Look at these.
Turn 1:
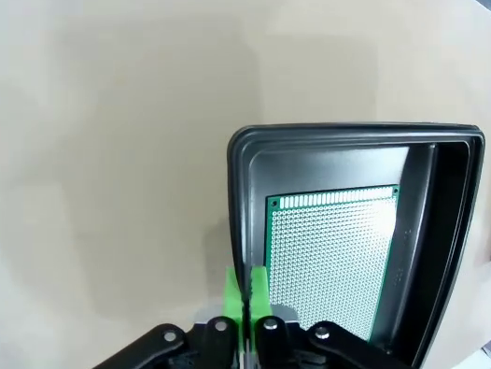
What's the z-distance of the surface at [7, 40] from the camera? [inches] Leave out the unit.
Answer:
6.2
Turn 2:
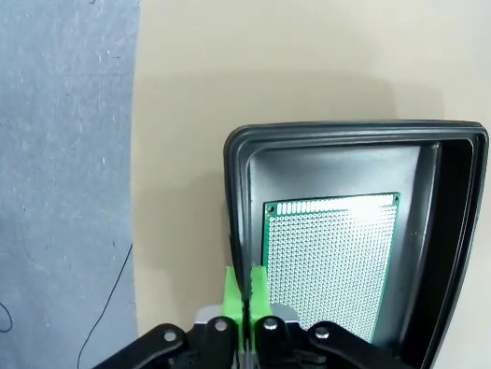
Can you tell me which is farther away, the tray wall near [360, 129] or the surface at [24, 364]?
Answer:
surface at [24, 364]
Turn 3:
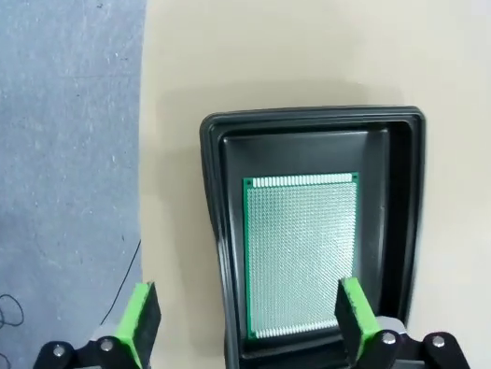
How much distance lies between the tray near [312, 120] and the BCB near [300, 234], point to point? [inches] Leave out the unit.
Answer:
3.2
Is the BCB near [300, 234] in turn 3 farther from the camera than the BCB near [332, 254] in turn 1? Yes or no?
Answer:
yes
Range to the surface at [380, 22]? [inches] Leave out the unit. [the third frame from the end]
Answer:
10.1
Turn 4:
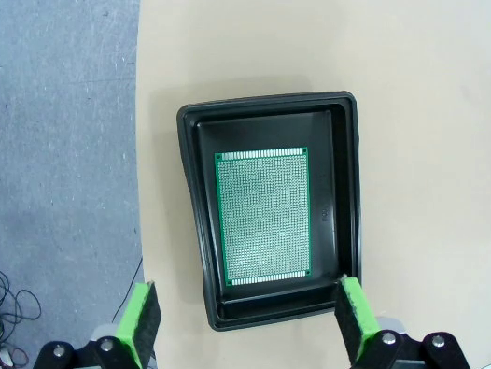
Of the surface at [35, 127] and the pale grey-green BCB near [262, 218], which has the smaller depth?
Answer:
pale grey-green BCB near [262, 218]
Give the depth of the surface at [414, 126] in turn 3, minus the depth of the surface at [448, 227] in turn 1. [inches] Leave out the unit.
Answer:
1.3
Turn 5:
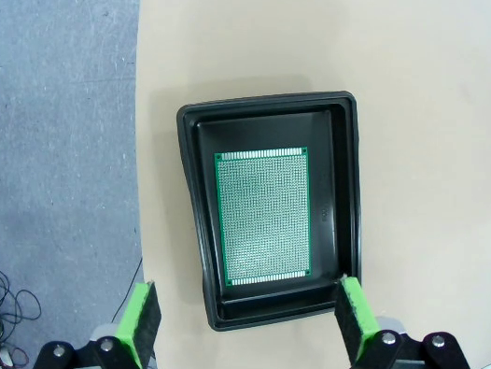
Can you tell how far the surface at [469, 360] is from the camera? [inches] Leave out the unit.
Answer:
14.7
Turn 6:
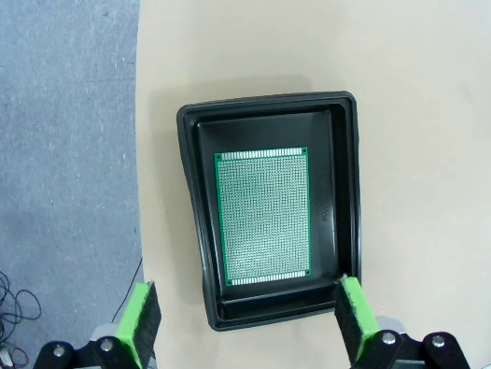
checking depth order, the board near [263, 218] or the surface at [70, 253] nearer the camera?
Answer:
board near [263, 218]
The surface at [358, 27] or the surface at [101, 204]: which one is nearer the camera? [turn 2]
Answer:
surface at [358, 27]
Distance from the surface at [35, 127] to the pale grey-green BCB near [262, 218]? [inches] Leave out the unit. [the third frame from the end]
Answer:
42.6
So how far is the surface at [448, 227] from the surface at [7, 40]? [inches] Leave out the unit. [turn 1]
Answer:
11.0
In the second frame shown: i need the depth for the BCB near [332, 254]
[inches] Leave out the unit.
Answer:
6.3
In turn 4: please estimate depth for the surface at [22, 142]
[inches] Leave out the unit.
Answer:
40.4
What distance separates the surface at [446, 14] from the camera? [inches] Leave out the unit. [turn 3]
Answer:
8.5
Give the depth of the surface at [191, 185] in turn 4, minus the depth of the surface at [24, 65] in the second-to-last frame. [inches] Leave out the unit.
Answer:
-28.8
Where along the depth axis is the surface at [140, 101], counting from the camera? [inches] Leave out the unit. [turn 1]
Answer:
7.9
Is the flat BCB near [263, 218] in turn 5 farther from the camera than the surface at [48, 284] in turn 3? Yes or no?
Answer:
no
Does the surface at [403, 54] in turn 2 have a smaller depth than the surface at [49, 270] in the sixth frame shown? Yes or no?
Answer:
yes
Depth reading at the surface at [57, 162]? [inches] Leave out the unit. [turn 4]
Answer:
41.6
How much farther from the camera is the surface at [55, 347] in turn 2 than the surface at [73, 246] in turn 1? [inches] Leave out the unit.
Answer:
32.5
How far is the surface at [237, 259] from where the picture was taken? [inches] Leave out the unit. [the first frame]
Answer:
4.9
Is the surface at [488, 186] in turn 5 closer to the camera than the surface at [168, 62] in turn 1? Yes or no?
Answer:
no
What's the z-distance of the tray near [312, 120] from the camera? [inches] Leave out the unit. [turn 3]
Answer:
7.0
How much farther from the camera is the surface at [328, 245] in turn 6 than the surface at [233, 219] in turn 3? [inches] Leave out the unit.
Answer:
3.5
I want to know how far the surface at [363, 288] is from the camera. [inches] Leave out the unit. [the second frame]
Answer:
6.7
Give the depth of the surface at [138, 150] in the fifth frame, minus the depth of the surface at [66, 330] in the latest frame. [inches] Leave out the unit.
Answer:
-35.6
